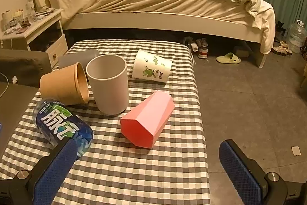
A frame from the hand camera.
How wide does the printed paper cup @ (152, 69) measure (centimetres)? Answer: 8.1
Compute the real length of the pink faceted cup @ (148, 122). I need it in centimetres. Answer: 10.7
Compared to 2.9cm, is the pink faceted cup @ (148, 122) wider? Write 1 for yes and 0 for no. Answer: 1
